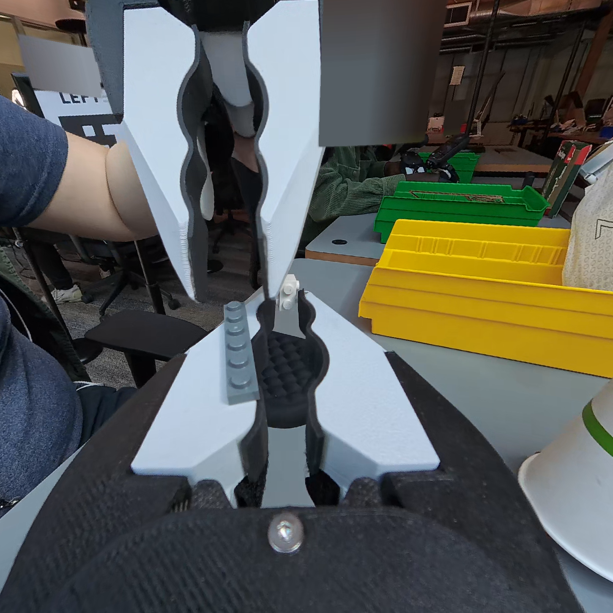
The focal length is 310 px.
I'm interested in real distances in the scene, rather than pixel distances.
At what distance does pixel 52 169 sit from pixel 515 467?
507 millimetres

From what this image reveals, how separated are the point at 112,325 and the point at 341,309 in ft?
1.310

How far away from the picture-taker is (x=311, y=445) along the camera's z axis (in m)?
0.074

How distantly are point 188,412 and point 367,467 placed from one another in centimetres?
4.4

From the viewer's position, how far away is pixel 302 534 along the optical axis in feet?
0.160

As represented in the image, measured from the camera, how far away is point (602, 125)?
12.837 feet

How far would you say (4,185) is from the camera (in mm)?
280

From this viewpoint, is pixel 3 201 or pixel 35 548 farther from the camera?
pixel 3 201

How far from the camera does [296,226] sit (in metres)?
0.105

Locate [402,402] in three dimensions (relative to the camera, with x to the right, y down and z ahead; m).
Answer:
(0.025, 0.025, 0.079)

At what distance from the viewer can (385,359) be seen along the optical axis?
0.305 ft

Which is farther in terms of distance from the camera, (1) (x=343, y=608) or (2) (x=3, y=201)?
(2) (x=3, y=201)

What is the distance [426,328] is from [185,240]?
0.340 metres

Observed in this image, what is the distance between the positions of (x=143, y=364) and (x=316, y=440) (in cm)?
55.6

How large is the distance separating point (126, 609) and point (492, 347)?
1.325ft

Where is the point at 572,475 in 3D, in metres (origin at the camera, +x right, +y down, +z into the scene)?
(0.157, 0.101, 0.185)

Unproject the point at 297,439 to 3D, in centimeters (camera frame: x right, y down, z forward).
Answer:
(-0.9, 12.2, 27.2)

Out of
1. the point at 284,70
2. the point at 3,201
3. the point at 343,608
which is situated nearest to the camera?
the point at 343,608

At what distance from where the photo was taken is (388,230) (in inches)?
26.66

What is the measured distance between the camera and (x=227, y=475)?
67mm

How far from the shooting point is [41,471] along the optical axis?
10.33 inches

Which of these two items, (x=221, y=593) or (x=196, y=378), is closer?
(x=221, y=593)

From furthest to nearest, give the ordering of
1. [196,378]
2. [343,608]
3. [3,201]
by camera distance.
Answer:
1. [3,201]
2. [196,378]
3. [343,608]
